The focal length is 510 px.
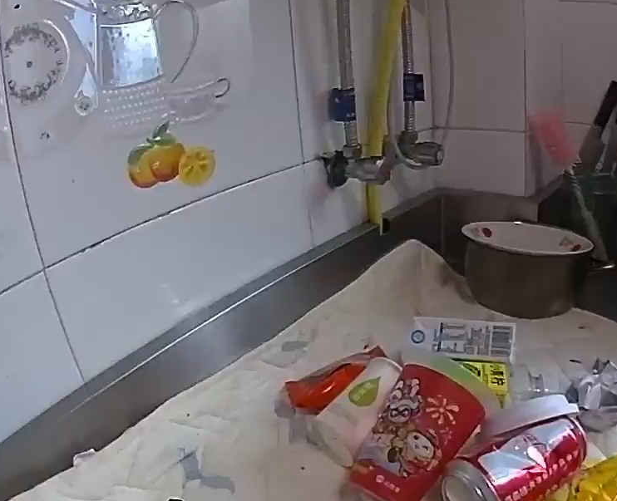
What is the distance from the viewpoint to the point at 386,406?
379 millimetres

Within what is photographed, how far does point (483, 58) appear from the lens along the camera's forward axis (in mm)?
727

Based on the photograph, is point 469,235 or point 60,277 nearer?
point 60,277

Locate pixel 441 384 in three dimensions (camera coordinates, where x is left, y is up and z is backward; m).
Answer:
(-0.097, -0.098, -0.359)

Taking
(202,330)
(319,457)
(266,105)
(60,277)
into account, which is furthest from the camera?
(266,105)

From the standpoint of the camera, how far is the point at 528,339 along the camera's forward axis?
1.880 ft

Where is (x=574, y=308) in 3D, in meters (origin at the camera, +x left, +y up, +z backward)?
(-0.368, -0.071, -0.643)

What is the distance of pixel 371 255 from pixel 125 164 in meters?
0.369

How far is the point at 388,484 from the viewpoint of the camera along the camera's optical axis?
334 millimetres

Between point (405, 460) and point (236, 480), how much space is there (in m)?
0.168

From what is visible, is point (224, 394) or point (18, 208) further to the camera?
point (224, 394)

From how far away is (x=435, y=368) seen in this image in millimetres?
368

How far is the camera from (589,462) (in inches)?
14.34

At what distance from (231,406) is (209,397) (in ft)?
0.099

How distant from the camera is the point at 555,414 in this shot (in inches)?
13.48

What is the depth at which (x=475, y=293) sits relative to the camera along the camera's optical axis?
67.5 centimetres

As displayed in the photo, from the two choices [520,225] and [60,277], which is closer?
[60,277]

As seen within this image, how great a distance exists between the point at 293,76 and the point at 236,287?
247 millimetres

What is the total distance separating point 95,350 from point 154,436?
0.092m

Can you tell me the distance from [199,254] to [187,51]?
0.199 meters

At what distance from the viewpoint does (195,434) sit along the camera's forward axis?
18.12 inches

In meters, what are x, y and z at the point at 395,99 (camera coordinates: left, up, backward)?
(-0.112, 0.214, -0.691)

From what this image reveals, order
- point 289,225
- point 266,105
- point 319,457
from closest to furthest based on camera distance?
1. point 319,457
2. point 266,105
3. point 289,225
